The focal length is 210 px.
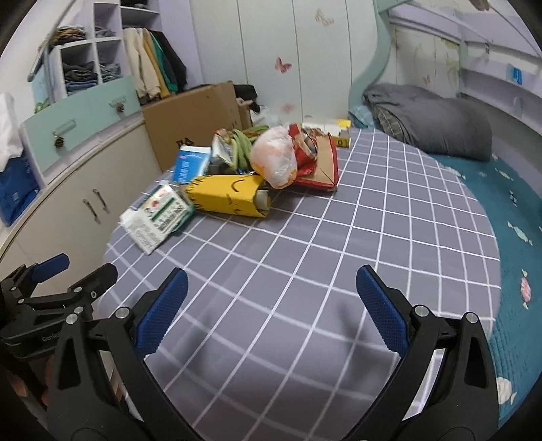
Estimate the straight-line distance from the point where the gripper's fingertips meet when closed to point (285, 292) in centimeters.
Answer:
4.2

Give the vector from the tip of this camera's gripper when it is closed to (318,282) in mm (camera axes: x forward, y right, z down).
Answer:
(31, 37, 23)

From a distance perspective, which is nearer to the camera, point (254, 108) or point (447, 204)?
point (447, 204)

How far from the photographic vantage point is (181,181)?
27.1 centimetres

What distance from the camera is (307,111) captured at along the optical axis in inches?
58.88

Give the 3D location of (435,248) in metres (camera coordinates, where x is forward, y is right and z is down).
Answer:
(0.158, 0.163, 0.039)

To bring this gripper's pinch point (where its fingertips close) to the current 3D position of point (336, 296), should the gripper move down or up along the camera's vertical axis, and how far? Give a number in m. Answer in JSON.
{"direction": "down", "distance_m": 0.032}

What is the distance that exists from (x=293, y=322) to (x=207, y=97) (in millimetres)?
959

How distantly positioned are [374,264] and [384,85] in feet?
5.093

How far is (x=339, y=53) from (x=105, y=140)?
1600mm

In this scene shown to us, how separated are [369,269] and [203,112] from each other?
3.241ft

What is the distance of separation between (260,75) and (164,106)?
83.2cm

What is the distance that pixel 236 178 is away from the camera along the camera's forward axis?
226 mm

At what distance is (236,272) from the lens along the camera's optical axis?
0.582ft

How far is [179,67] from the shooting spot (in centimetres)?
108.0

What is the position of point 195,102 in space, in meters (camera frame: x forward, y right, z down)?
(0.840, -0.359, -0.497)

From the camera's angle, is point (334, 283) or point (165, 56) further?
point (165, 56)

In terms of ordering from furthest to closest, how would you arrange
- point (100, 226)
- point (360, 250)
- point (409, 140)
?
1. point (409, 140)
2. point (100, 226)
3. point (360, 250)

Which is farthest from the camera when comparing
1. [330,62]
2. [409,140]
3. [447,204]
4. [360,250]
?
[330,62]

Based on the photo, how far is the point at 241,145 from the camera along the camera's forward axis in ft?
0.939

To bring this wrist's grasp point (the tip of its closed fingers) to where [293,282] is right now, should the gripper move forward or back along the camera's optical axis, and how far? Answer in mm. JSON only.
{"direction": "forward", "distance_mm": 34}

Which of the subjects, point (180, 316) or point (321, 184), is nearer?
point (180, 316)

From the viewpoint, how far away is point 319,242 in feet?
0.636

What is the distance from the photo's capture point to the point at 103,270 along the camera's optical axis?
118 mm

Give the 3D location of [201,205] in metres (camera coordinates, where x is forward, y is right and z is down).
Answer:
(0.236, -0.083, -0.004)

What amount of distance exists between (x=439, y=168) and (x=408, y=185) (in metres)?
0.108

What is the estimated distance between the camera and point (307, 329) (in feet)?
0.423
